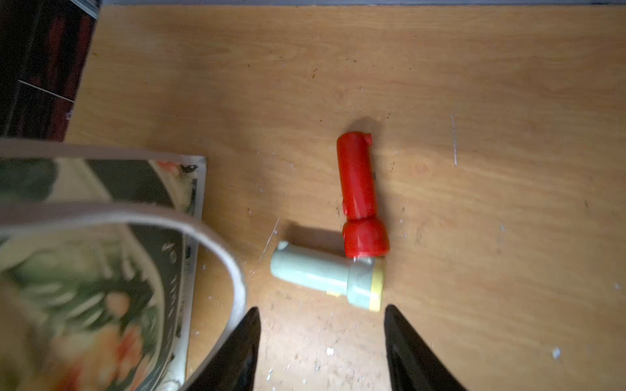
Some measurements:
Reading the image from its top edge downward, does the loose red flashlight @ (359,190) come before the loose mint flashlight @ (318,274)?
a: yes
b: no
a
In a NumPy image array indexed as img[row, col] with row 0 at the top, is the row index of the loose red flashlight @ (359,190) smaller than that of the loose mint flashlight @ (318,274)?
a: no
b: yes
b
